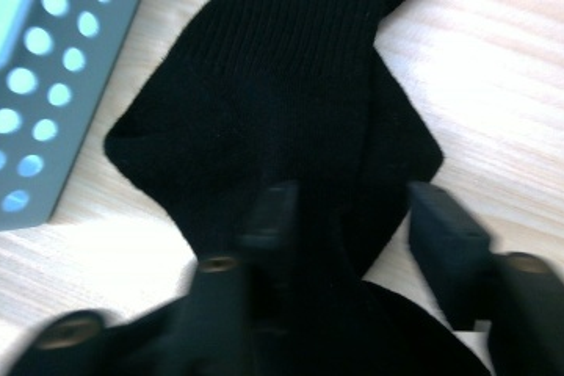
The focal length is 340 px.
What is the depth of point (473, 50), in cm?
14.4
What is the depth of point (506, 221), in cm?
14.1
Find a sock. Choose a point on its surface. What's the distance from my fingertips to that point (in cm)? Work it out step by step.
Where the fingertips would meet: pixel (350, 207), depth ≈ 11.2 cm
Sock: pixel (245, 119), depth ≈ 13.7 cm
Forward = object depth − fingertip depth = 13.7 − 11.2 = 2.5 cm
Right of the fingertips ≈ -4.0 cm
Down from the fingertips ≈ -3.4 cm
Straight-line distance = √(forward² + right² + down²) = √(2.5² + (-4.0)² + (-3.4)²) = 5.8 cm
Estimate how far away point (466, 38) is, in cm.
14.5
